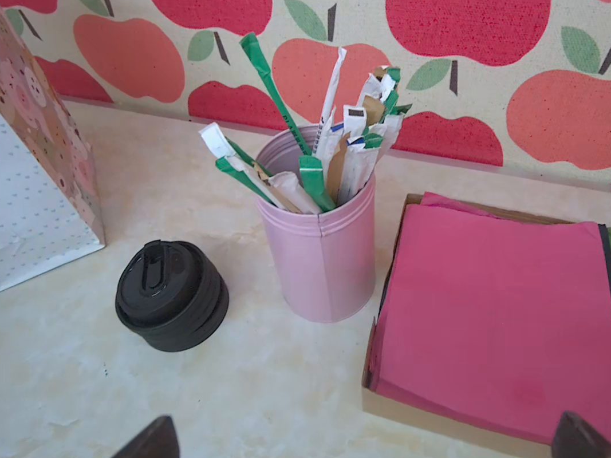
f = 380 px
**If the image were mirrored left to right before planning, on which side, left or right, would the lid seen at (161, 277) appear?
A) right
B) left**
A

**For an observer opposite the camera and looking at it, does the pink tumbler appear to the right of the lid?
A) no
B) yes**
A

